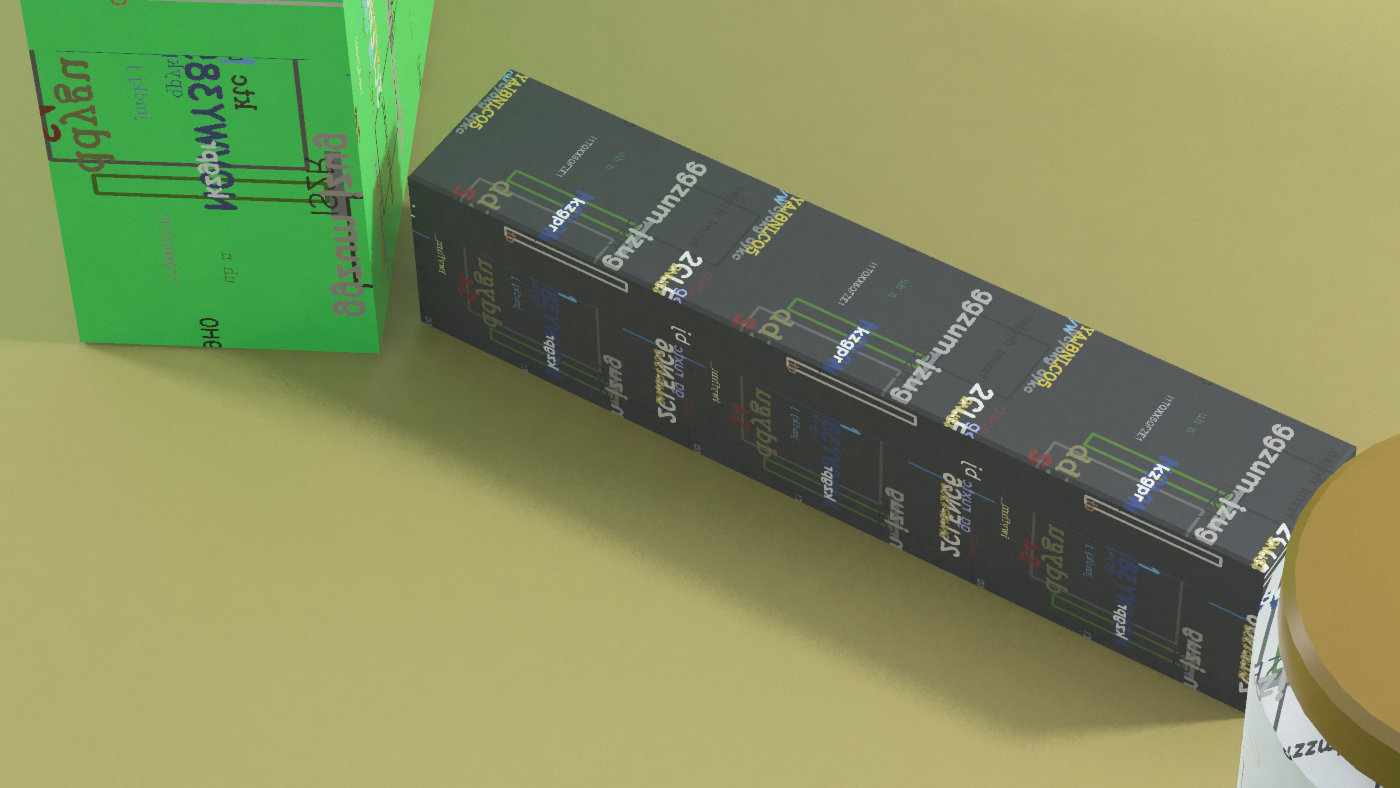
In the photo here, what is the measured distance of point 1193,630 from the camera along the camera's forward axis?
2.927 ft

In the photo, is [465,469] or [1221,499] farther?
[465,469]

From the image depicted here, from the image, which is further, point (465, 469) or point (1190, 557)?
point (465, 469)

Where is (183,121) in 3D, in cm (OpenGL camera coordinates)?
(-10.2, 5.4, -92.0)

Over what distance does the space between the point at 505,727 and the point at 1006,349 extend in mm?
122

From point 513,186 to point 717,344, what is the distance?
5.5 centimetres

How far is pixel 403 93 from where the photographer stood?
99.0cm

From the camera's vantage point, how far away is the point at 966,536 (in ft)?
2.998

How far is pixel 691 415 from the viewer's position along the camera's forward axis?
940 millimetres

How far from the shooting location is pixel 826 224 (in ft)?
3.047

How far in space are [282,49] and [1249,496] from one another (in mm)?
205

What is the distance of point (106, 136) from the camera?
92.4cm

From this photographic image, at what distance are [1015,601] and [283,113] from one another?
173 mm

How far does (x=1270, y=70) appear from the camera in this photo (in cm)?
101.9

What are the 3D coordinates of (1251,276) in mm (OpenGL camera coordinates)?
(116, 25, -978)

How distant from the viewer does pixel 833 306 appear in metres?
0.914

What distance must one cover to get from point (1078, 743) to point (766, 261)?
0.373ft

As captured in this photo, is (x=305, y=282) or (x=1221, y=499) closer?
(x=1221, y=499)

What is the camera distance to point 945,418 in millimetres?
894

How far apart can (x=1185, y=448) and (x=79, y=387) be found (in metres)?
0.234

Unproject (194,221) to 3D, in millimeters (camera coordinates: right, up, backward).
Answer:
(-102, 35, -941)
